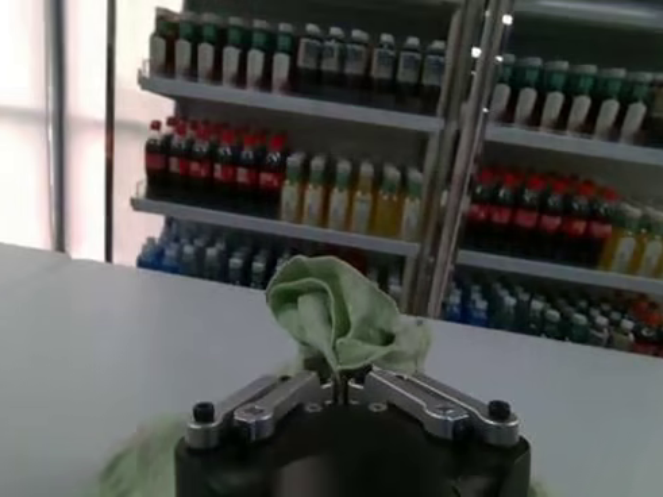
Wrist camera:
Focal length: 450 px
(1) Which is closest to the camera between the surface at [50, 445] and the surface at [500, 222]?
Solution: The surface at [50, 445]
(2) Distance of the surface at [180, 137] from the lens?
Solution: 1.31 m
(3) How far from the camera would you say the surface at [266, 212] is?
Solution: 1.34 m
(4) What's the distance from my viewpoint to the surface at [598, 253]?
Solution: 1.34 m
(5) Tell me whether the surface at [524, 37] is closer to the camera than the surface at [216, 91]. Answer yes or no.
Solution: No
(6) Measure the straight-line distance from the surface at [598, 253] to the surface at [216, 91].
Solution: 1.20 m
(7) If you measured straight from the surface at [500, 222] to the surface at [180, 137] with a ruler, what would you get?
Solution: 0.97 m
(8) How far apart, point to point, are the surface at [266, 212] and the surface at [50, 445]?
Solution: 1.05 m
